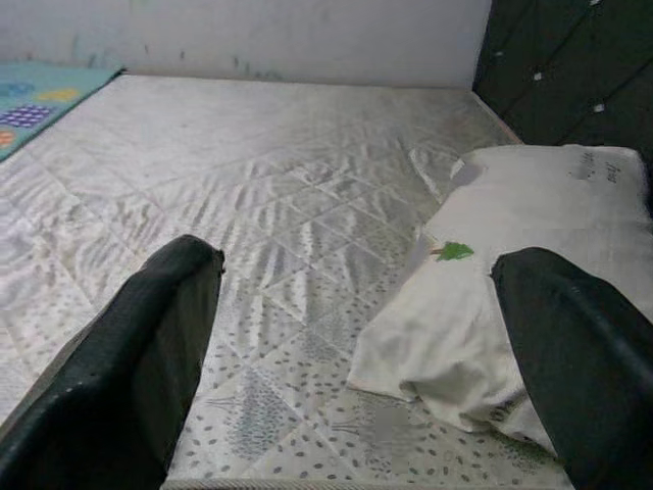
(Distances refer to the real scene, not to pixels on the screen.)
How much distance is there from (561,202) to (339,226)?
1.190 feet

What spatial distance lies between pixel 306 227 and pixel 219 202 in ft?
0.608

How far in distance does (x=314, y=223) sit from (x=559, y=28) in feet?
2.445

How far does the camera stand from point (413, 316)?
1.598 ft

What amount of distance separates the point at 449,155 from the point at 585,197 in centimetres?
49.7

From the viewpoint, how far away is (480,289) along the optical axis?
468 millimetres

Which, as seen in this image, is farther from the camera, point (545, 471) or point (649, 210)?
point (649, 210)

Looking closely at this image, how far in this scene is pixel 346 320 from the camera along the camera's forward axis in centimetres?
59.0

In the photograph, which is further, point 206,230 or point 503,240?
point 206,230

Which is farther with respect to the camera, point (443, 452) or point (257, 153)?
point (257, 153)

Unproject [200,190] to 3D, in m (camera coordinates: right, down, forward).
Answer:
(-0.248, -0.108, 0.847)

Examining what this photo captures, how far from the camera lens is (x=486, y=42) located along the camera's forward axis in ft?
4.309

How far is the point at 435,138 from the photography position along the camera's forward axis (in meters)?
1.113

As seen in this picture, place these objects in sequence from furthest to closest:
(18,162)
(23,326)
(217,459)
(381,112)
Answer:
1. (381,112)
2. (18,162)
3. (23,326)
4. (217,459)

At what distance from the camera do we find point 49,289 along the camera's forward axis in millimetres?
615

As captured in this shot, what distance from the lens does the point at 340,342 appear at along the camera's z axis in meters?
0.558

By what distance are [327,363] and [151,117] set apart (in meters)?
0.919

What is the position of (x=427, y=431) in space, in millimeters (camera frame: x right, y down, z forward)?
(116, 210, 468)

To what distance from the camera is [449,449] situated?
452 mm

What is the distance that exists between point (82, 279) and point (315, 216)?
398mm

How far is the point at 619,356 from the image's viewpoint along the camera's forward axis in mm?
64

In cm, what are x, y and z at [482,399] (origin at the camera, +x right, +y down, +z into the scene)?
(16.6, 16.2, 43.4)

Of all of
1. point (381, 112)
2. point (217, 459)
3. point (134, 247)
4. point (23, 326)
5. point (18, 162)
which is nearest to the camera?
point (217, 459)
